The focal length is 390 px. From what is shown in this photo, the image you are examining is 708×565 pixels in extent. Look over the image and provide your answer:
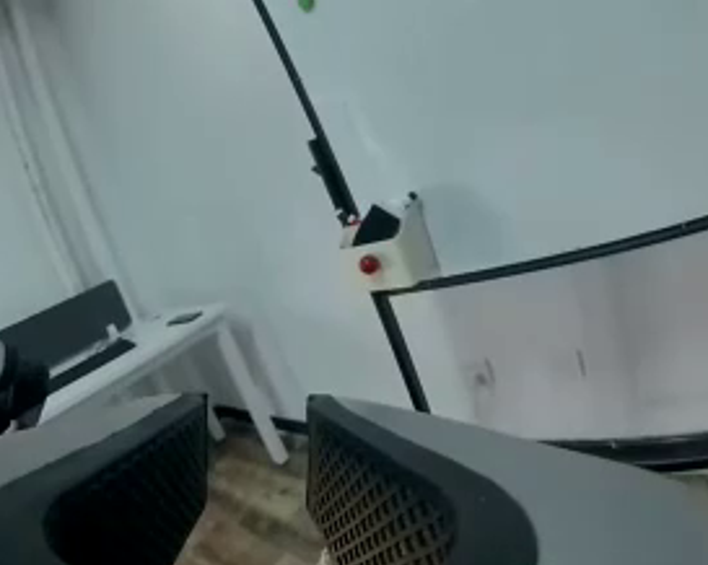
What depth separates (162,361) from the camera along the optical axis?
126.9 centimetres

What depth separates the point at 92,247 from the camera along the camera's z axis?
160.6cm

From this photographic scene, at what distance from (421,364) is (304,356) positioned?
0.479 meters

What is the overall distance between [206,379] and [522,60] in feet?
6.447

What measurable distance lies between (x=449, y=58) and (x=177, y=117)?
3.967 ft

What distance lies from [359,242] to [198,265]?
1221 millimetres

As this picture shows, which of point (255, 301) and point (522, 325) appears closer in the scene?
point (522, 325)

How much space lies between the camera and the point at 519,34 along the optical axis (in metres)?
0.451

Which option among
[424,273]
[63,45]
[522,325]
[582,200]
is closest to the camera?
[582,200]

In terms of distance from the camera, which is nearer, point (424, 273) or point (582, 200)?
point (582, 200)

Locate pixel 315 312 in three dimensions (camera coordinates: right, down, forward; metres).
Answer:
(-0.135, 0.108, 1.402)

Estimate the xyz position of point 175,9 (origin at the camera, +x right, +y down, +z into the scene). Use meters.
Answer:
(-0.623, -0.993, 1.095)

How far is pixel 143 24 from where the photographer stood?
3.921ft

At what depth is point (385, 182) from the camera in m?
0.661

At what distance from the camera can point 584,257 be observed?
0.556 metres

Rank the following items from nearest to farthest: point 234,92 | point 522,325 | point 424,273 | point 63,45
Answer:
point 424,273, point 522,325, point 234,92, point 63,45

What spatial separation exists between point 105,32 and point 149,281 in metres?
1.278

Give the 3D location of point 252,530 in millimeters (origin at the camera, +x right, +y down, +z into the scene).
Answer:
(-322, 912, 1320)

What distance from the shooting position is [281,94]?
106.6cm

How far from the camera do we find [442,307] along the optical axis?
3.772ft

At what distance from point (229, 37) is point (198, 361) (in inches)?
60.72

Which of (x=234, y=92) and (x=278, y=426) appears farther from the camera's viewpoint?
(x=278, y=426)

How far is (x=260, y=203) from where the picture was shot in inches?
51.07
